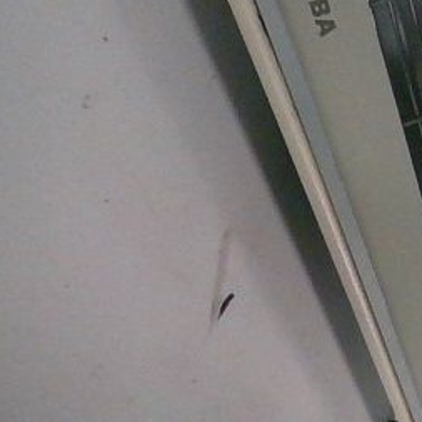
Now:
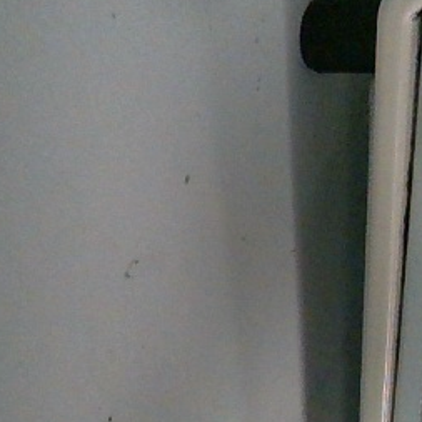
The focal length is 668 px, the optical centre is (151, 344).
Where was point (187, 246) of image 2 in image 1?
[122, 82]
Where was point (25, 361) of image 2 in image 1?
[38, 162]
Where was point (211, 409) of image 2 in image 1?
[184, 196]
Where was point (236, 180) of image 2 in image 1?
[144, 34]
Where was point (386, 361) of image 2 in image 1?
[294, 125]
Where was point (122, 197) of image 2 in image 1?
[65, 57]
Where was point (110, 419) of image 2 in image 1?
[107, 200]
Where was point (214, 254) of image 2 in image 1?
[146, 86]
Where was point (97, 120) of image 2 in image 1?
[33, 14]
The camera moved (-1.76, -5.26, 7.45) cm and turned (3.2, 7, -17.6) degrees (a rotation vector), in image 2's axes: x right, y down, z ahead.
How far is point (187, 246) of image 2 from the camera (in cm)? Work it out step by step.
In image 1: (122, 82)
Lens distortion: small
Corrected for the turn = (122, 82) rotated by (-3.2, -7, 17.6) degrees = (116, 113)
Parallax in y = 113 - 246 = -133 px
Pixels from centre = 113 - 344 = -231 px
Depth = (focal length × move down - pixels from centre × move ahead) / parallax = (668 × (-5.26) - (-231) × 7.45) / (-133) = (-3513.68 - (-1720.95)) / (-133) = -1792.73 / (-133) = 13.5 cm
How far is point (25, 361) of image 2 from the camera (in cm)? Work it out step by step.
In image 1: (38, 162)
Lens distortion: small
Corrected for the turn = (38, 162) rotated by (-3.2, -7, 17.6) degrees = (12, 159)
Parallax in y = 159 - 361 = -202 px
Pixels from centre = 159 - 344 = -185 px
Depth = (focal length × move down - pixels from centre × move ahead) / parallax = (668 × (-5.26) - (-185) × 7.45) / (-202) = (-3513.68 - (-1378.25)) / (-202) = -2135.43 / (-202) = 10.6 cm
